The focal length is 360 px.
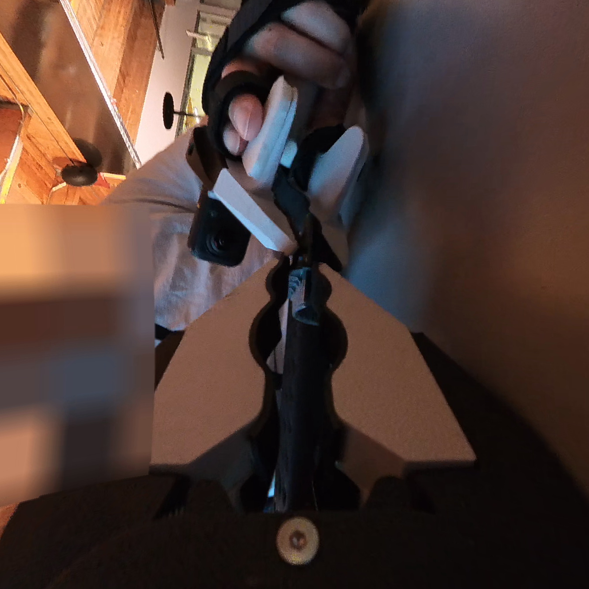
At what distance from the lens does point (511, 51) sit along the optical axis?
0.091 meters

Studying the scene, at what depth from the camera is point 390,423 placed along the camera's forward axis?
71mm

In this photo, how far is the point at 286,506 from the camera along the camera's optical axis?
20.2cm

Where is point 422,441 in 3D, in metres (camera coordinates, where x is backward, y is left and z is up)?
(-0.067, -0.024, -0.028)

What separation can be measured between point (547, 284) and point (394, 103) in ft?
0.455

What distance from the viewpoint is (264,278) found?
4.61 inches

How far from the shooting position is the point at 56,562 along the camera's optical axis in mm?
53

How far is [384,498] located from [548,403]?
0.039 metres

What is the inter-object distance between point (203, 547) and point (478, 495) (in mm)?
44

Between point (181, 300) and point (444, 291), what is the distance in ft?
1.274

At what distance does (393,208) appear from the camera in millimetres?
161

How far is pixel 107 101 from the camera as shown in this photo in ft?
13.706

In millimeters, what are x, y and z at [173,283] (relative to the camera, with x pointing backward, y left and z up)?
(-451, 151, 14)

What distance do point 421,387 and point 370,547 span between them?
3.7 cm

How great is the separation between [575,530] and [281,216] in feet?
0.427

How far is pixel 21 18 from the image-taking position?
3.119 metres

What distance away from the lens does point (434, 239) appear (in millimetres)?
121

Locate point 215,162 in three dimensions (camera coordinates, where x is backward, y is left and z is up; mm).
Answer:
(-183, 40, 68)
